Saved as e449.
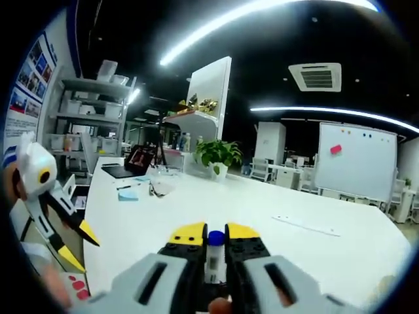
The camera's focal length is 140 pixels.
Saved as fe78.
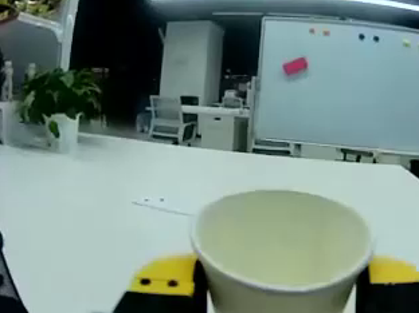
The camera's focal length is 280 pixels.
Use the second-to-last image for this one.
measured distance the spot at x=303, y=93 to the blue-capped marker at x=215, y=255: 3.60 m
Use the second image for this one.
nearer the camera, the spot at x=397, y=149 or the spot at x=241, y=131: the spot at x=397, y=149
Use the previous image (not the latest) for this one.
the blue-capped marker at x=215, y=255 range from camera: 0.09 m
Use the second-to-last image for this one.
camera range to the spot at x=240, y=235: 0.09 m
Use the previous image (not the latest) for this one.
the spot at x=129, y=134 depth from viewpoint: 6.06 m
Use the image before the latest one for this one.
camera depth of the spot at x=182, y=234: 0.08 m
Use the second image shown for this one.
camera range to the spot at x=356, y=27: 1.05 m
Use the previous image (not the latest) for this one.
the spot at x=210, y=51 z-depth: 1.97 m
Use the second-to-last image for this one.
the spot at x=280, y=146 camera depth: 5.42 m
